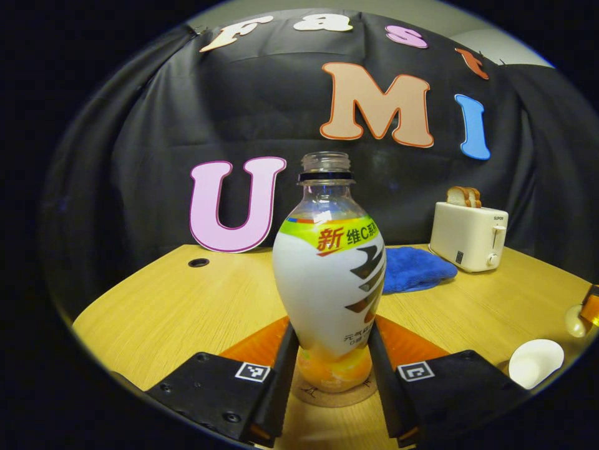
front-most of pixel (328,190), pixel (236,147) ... pixel (328,190)
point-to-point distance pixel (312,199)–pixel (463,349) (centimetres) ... 25.0
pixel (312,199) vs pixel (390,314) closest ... pixel (312,199)
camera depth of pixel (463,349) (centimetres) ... 12.4
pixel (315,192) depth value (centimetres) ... 9.2
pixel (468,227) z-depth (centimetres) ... 30.3
